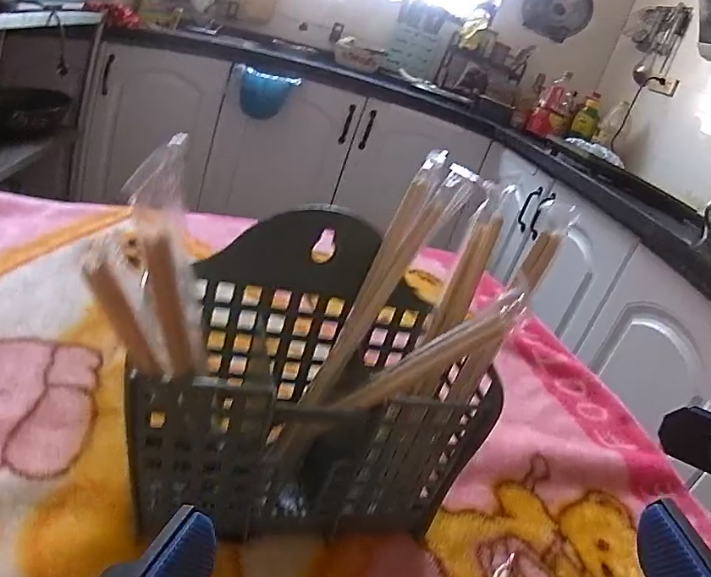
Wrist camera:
the point at (327, 147) depth beyond the point at (310, 491):
127.3cm
foreground pick, the point at (140, 354) vs the point at (287, 533):
the point at (140, 354)
camera-to-point at (100, 488) distance:
25.1cm
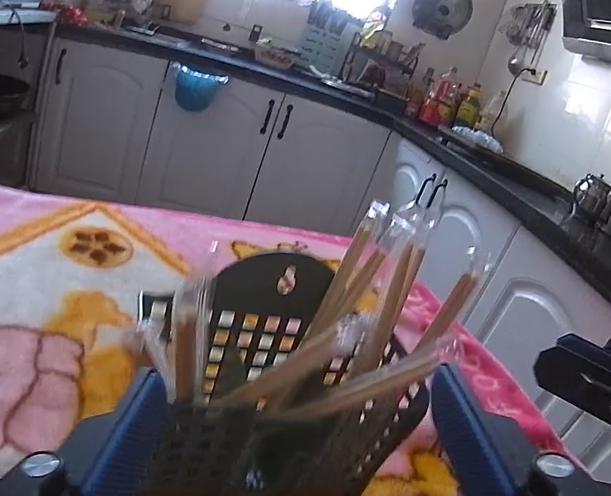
the point at (276, 84) depth beyond the point at (176, 450):
124.3cm
foreground pick, the point at (150, 185) vs the point at (589, 287):
the point at (589, 287)
camera-to-point at (330, 297) distance:
28.3cm
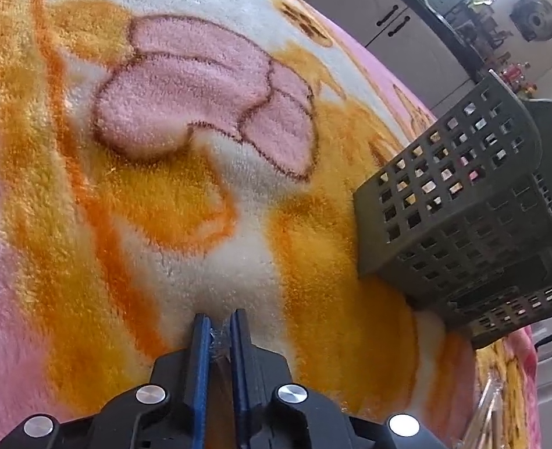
the point at (227, 160) depth beyond the point at (260, 314):
2.9cm
foreground pick, the point at (303, 435) vs the point at (151, 201):
the point at (303, 435)
camera-to-point at (210, 378) distance:
11.0cm
